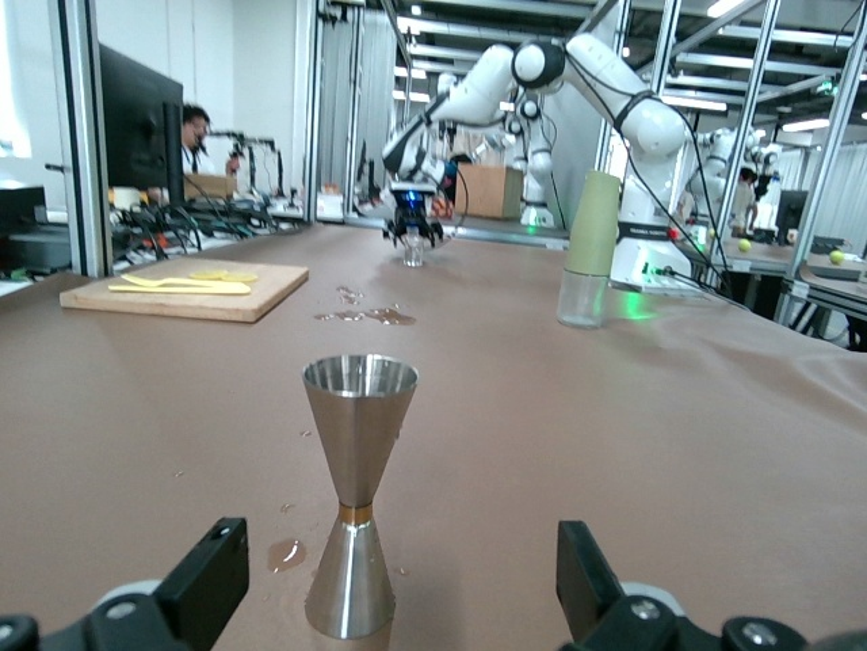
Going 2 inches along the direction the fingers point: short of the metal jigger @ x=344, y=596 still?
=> Yes
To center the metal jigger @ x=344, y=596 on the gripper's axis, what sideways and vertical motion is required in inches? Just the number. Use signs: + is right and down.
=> [-1.2, 2.5]
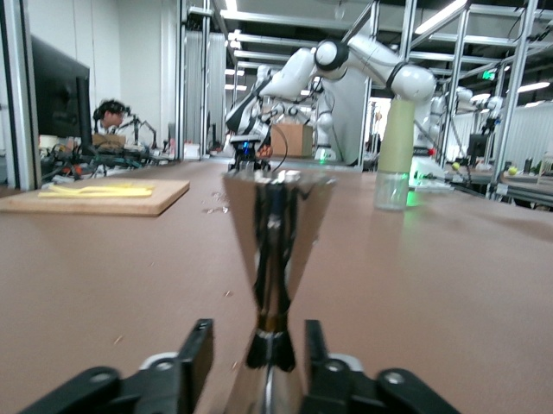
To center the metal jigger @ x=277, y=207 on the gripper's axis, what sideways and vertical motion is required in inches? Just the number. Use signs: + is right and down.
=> [0.4, -2.7]
